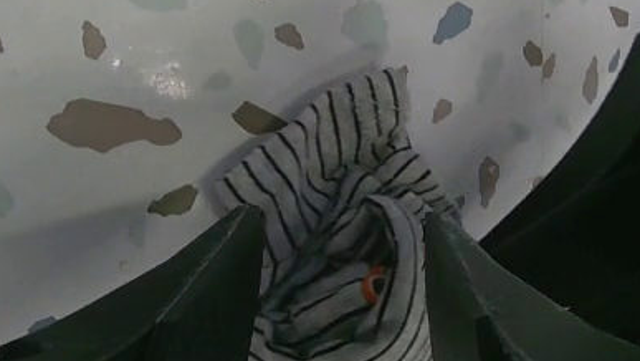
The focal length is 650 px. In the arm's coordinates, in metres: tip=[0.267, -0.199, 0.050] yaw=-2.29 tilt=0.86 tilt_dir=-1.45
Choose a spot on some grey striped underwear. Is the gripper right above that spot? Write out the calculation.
Grey striped underwear: pixel (343, 191)
Where the gripper would land: (257, 178)
Offset right in the image ≈ 0.025 m
Offset up in the image ≈ -0.007 m
Image right, in the arm's axes = (cos(yaw), sin(yaw)) = (cos(-2.29), sin(-2.29)) = (-0.659, -0.752)
Image up, in the arm's axes = (-sin(yaw), cos(yaw)) = (0.752, -0.659)
Move = offset right × image right + offset up × image up = 0.025 × (-0.659, -0.752) + (-0.007) × (0.752, -0.659) = (-0.022, -0.014) m
New position = tip + move = (0.267, -0.199) + (-0.022, -0.014) = (0.245, -0.213) m
Distance to move = √((-0.022)² + (-0.014)²) = 0.026 m
Lined up (within 0.02 m)? 0.026 ≥ 0.02, so no
